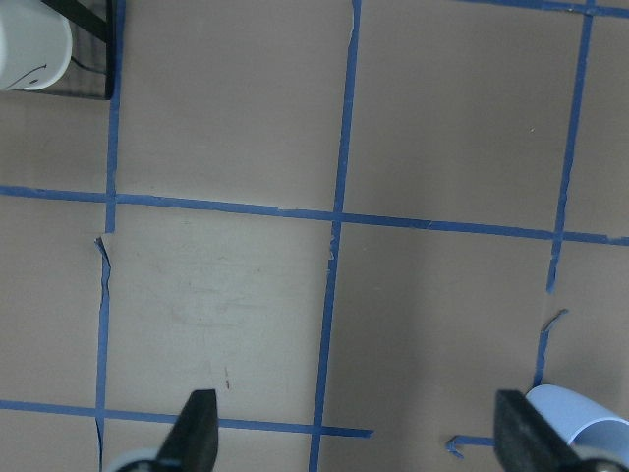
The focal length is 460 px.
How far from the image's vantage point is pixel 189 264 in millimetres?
492

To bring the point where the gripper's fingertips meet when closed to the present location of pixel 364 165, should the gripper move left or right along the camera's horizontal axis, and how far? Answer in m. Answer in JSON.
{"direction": "right", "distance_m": 0.038}

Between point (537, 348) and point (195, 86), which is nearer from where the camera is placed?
point (195, 86)

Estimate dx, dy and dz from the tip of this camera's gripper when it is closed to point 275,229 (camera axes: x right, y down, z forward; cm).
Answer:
(-5.7, -6.6, 33.0)

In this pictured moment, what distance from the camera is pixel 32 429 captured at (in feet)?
1.659

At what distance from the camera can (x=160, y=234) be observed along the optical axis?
48.9 centimetres

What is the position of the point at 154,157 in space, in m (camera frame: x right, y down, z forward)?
(-0.171, -0.084, 0.481)

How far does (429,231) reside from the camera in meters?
0.493

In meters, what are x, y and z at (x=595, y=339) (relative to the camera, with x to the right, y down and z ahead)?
(0.310, 0.114, 0.507)

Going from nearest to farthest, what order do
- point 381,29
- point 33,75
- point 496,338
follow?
1. point 33,75
2. point 381,29
3. point 496,338

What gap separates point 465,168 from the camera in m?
0.488

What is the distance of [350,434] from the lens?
20.16 inches

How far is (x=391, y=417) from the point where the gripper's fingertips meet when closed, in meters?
0.386

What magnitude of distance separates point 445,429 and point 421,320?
0.129 metres

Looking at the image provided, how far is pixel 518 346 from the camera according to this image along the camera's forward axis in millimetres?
507

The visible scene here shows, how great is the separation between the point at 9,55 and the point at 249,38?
0.222 metres

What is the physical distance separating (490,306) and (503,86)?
237 millimetres

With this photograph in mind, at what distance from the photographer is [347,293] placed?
49.8cm

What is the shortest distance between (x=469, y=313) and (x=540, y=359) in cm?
9.7

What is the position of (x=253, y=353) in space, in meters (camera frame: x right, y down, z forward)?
(-0.071, 0.127, 0.502)

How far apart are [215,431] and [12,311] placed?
459 millimetres

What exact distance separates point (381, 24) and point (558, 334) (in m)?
0.388

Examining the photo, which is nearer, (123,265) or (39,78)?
(39,78)

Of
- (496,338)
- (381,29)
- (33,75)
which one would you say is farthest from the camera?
(496,338)

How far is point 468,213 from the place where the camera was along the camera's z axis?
492 millimetres

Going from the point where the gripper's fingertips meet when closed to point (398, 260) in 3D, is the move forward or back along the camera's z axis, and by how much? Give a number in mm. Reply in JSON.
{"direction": "forward", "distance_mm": 336}

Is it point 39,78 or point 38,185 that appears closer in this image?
point 39,78
